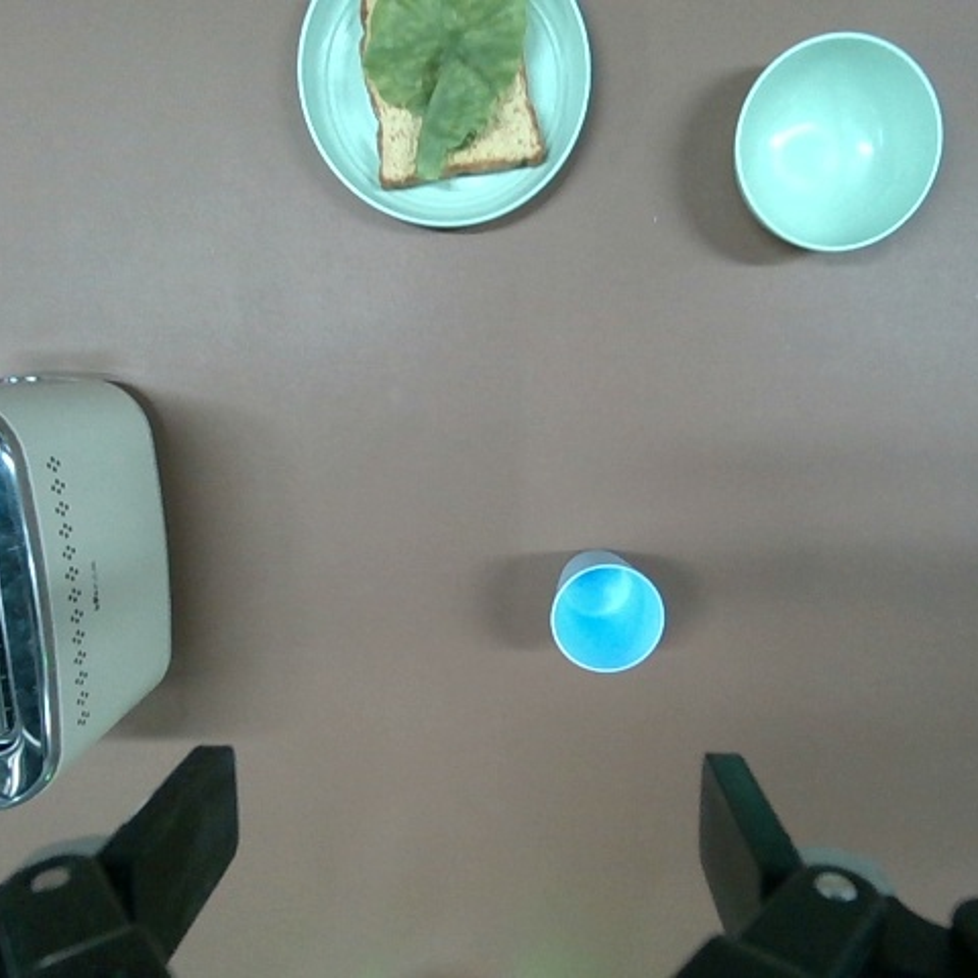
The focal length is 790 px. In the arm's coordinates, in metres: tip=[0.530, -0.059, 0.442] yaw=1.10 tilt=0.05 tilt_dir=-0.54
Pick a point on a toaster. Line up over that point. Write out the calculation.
Toaster: at (13, 540)
Going straight down, the gripper lands at: (508, 498)
Offset right in the picture ≈ -0.269 m
Offset up in the picture ≈ 0.007 m (measured in the arm's xy plane; from this camera angle, the point appears below the landing spot)
Picture right, in the arm's axes = (cos(yaw), sin(yaw)) = (cos(1.10), sin(1.10)) = (0.454, 0.891)
Picture up, in the arm's axes = (-sin(yaw), cos(yaw)) = (-0.891, 0.454)
Move = offset right × picture right + offset up × picture up = -0.269 × (0.454, 0.891) + 0.007 × (-0.891, 0.454) = (-0.128, -0.237) m
New position = tip + move = (0.530, -0.059) + (-0.128, -0.237) = (0.402, -0.296) m
Distance to move = √((-0.128)² + (-0.237)²) = 0.269 m
Lined up before the move (within 0.02 m)? 0.269 ≥ 0.02, so no
